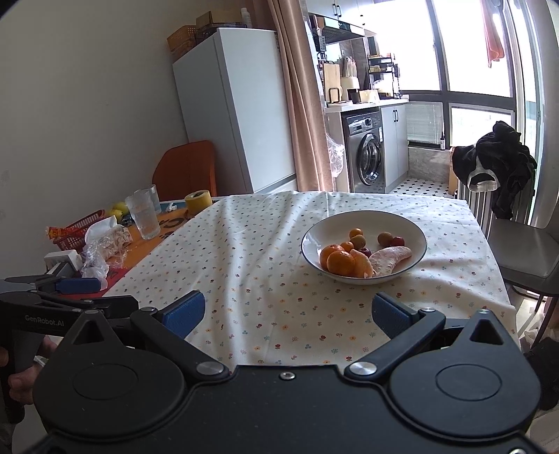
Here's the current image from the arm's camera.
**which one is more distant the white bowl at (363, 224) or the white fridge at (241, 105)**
white fridge

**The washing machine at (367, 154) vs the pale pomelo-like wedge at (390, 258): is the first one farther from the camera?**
yes

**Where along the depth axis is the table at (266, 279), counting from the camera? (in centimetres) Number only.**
42.5

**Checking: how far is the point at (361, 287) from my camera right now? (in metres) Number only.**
0.367

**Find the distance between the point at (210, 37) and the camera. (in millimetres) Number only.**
960

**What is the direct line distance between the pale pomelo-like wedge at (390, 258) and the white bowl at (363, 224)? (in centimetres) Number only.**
12.3

